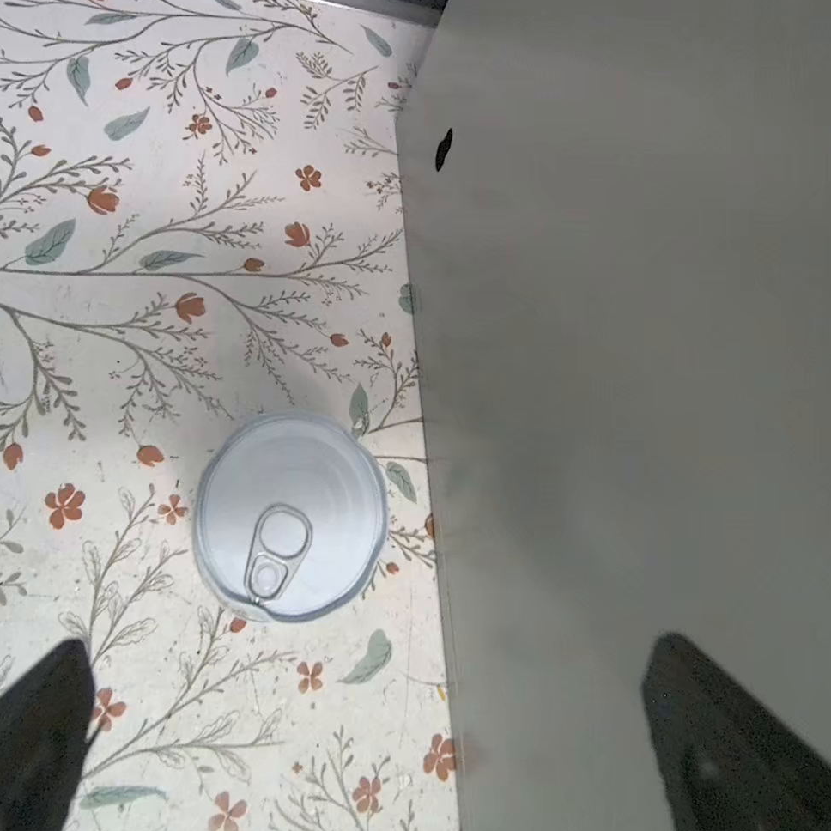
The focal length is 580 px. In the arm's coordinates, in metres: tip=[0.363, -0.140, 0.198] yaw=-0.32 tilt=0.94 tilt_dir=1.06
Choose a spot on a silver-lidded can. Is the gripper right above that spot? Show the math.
Silver-lidded can: pixel (293, 516)
Where the gripper would land: (257, 655)
Offset right in the image ≈ 0.004 m
Offset up in the image ≈ 0.046 m
Image right, in the arm's axes = (cos(yaw), sin(yaw)) = (cos(-0.32), sin(-0.32)) = (0.949, -0.315)
Image up, in the arm's axes = (-sin(yaw), cos(yaw)) = (0.315, 0.949)
Move = offset right × image right + offset up × image up = 0.004 × (0.949, -0.315) + 0.046 × (0.315, 0.949) = (0.018, 0.042) m
New position = tip + move = (0.363, -0.140) + (0.018, 0.042) = (0.381, -0.098) m
Distance to move = √(0.018² + 0.042²) = 0.046 m
Lined up (within 0.02 m)? 0.046 ≥ 0.02, so no
